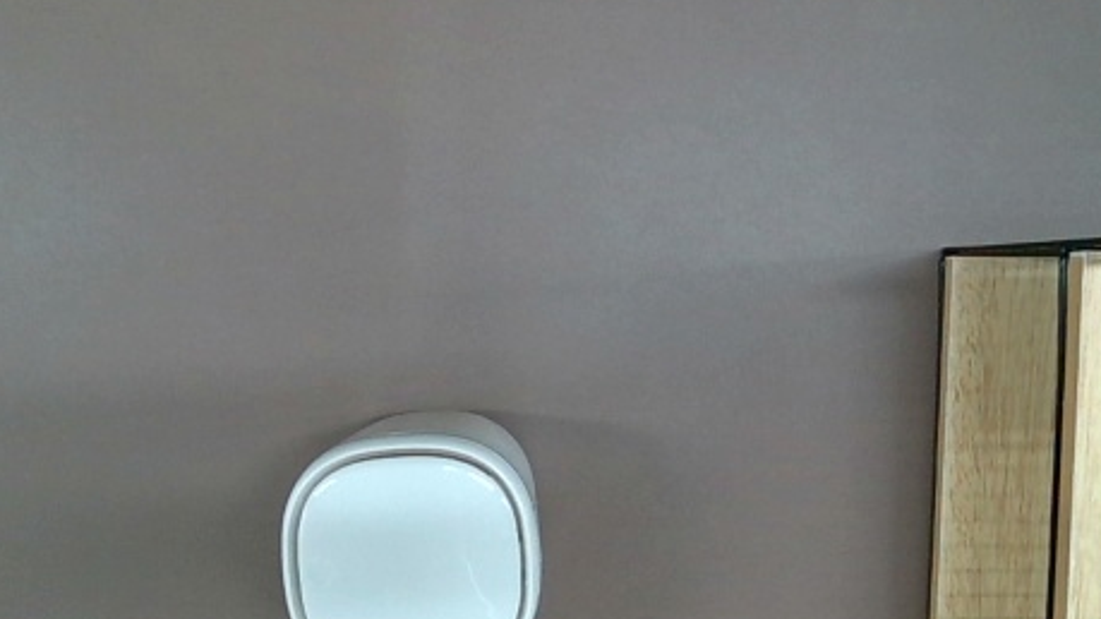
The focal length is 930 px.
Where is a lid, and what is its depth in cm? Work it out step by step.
Position in the image: (408, 553)
Opposite edges: (289, 568), (524, 568)
Span in the image = 524 - 289 = 235 px
Real span ≈ 12.1 cm
Depth = focal length · real span / span in the image = 930 · 12.1 / 235 = 47.9 cm
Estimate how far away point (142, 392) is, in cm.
60.5
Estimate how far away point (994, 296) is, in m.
0.590
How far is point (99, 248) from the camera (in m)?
0.597
